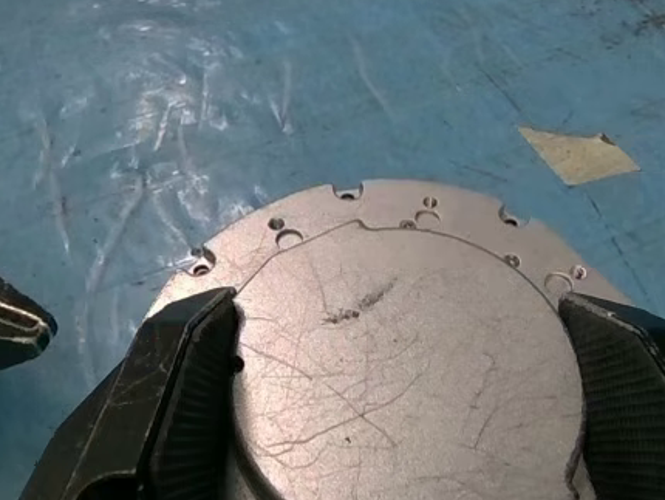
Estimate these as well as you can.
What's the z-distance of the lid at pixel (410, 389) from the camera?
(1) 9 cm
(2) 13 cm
(1)
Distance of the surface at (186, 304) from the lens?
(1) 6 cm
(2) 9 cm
(2)
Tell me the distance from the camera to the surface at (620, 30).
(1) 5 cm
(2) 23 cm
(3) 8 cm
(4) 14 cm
(2)
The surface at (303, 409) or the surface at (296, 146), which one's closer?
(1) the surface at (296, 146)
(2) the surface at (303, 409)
(2)
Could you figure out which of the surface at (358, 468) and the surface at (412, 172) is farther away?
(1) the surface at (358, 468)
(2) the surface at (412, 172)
(2)
